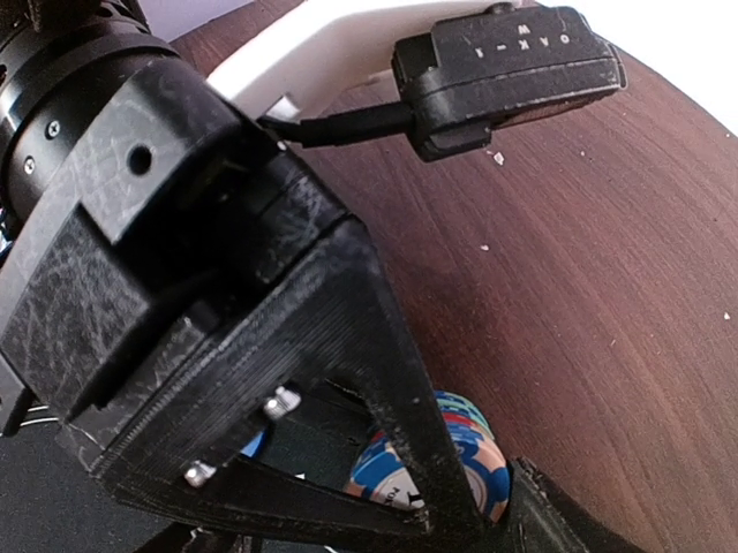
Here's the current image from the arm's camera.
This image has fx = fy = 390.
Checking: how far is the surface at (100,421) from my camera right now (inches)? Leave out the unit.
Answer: 1.8
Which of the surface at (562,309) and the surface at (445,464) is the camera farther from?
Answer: surface at (562,309)
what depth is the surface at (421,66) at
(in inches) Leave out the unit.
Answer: 2.9
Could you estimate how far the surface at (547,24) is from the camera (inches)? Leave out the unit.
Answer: 2.5
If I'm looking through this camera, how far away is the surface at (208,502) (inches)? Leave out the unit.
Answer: 2.2
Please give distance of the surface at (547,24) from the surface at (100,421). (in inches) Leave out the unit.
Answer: 4.3
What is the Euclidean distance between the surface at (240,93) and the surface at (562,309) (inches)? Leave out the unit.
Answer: 5.4
